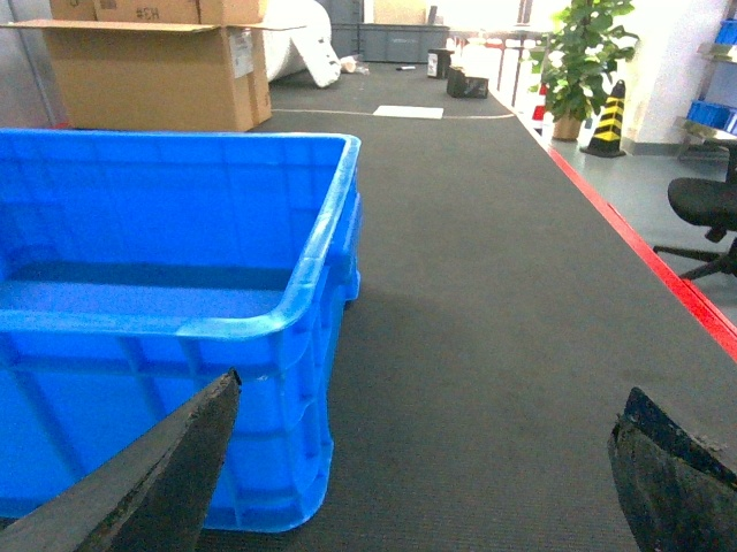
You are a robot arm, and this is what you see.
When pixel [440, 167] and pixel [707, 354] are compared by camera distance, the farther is pixel [440, 167].
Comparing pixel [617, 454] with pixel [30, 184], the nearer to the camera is pixel [617, 454].
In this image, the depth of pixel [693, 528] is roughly 7.7 cm.
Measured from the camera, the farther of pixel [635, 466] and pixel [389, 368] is pixel [389, 368].
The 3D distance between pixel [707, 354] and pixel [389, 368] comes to 31.7 cm.
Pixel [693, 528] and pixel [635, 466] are 1.7 cm apart.
